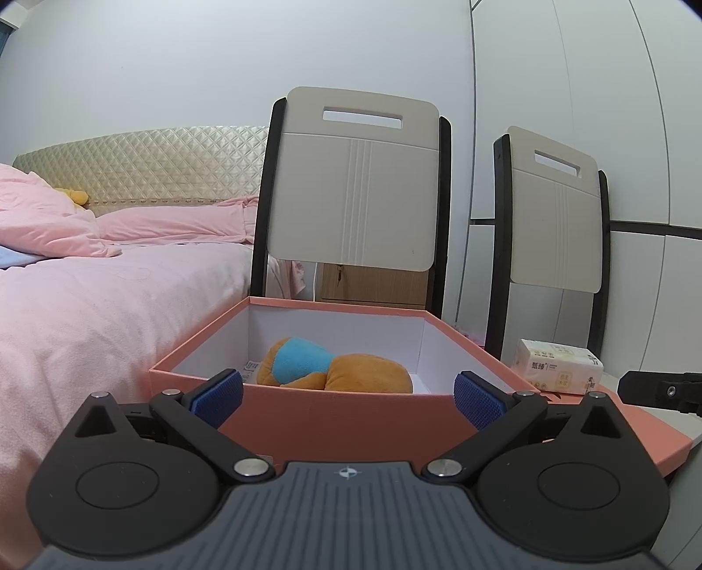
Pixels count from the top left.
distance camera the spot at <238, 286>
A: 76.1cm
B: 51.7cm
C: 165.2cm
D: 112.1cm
B: 51.7cm
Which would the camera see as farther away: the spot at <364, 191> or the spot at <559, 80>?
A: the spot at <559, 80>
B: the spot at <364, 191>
A: the spot at <559, 80>
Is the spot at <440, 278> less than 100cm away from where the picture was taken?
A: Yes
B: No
A: Yes
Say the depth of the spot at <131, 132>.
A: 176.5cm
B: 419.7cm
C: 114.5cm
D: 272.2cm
C: 114.5cm
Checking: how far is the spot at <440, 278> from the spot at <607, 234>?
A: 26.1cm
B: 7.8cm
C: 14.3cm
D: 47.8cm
D: 47.8cm
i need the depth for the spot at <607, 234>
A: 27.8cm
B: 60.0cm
B: 60.0cm
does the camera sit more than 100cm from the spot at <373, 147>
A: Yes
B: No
B: No
